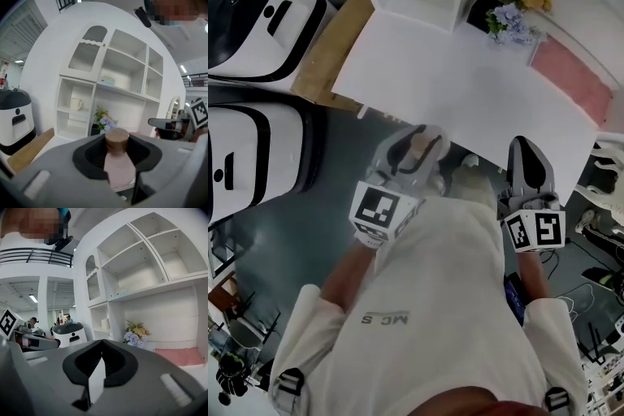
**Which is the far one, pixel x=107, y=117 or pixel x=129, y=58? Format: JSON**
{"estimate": "pixel x=107, y=117"}

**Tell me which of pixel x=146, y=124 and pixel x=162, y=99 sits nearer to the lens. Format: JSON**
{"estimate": "pixel x=146, y=124"}

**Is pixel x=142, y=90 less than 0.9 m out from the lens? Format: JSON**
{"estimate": true}

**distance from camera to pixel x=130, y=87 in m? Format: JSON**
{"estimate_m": 0.673}

